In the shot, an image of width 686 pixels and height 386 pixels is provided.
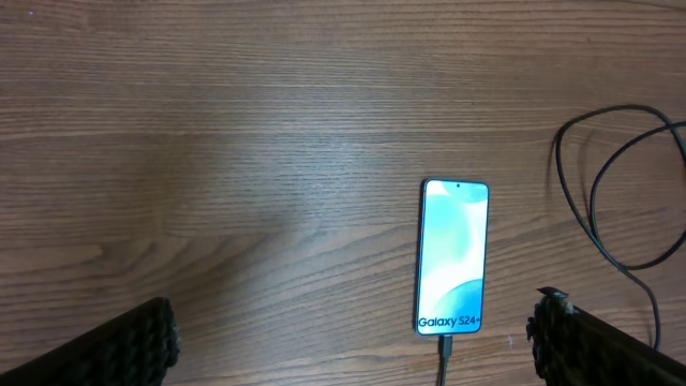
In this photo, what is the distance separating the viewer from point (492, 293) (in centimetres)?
37.8

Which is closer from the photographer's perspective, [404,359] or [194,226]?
[194,226]

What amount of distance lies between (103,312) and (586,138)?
52.7cm

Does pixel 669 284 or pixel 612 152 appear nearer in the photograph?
pixel 612 152

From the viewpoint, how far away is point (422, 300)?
0.347 m

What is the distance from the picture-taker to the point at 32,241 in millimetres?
267

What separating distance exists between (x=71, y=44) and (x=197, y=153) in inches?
4.96

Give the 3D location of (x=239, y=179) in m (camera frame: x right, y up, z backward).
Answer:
(-0.092, 0.012, -0.308)

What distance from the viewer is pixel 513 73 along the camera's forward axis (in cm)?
38.2

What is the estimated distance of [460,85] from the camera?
364 millimetres

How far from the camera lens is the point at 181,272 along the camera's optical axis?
0.970 ft

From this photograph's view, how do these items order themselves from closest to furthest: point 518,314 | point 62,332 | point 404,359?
point 62,332 → point 404,359 → point 518,314

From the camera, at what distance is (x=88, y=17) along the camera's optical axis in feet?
0.905

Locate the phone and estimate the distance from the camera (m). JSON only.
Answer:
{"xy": [452, 260], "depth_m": 0.354}

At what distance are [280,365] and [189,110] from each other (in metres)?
0.241

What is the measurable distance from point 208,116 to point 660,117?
0.540m

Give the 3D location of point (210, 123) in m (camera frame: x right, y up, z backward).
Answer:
(-0.115, 0.060, -0.301)

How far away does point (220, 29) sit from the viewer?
302mm
